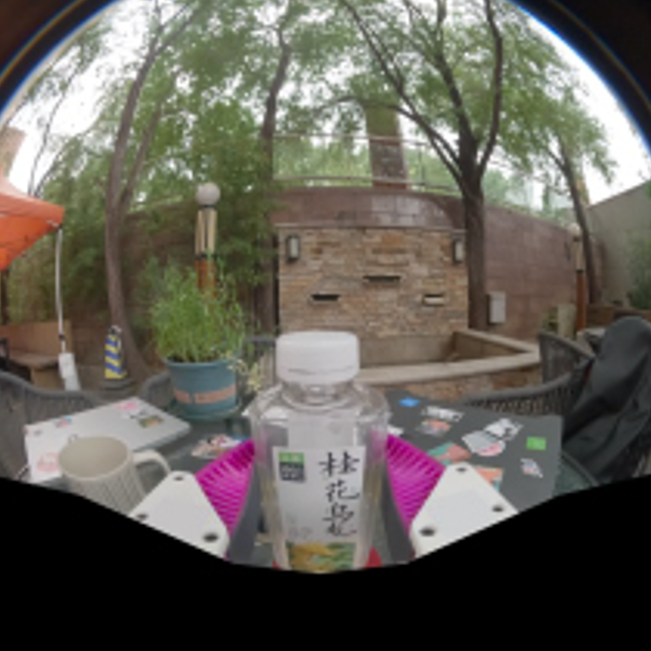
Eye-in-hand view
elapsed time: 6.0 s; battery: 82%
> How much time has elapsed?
The elapsed time is 6.0 s.
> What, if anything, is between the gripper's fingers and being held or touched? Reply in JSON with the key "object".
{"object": "clear plastic bottle"}
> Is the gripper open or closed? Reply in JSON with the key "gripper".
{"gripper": "open"}
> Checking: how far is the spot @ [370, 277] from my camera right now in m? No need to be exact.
3.3
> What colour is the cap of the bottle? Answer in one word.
White
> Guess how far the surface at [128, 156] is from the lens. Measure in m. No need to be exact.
2.2
